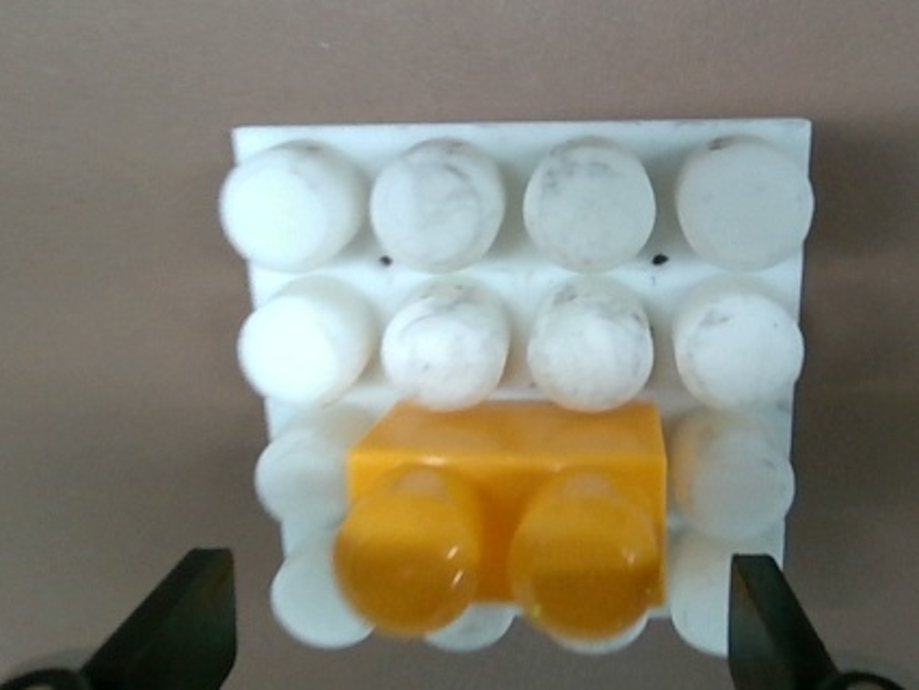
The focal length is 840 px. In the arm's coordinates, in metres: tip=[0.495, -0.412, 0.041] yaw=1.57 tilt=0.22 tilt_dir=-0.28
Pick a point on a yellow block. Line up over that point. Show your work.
Yellow block: pixel (528, 505)
Spot straight below the gripper: (486, 570)
Error right in the image ≈ 0.009 m
Error up in the image ≈ 0.015 m
Image right, in the arm's axes = (cos(yaw), sin(yaw)) = (cos(1.57), sin(1.57)) = (0.001, 1.000)
Image up, in the arm's axes = (-sin(yaw), cos(yaw)) = (-1.000, 0.001)
Move = error right * image right + error up * image up = 0.009 * (0.001, 1.000) + 0.015 * (-1.000, 0.001) = (-0.015, 0.009) m
Target = tip + move = (0.495, -0.412) + (-0.015, 0.009) = (0.480, -0.403) m
Distance to move = sqrt((-0.015)^2 + 0.009^2) = 0.017 m
Lined up to begin with (within 0.02 m)? 0.017 < 0.02, so yes
